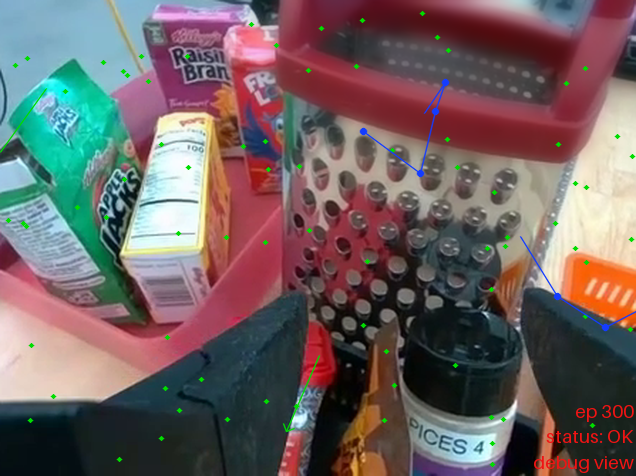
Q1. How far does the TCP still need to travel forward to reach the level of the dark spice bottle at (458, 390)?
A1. 3.5 cm

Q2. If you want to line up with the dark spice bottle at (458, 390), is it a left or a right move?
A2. Right

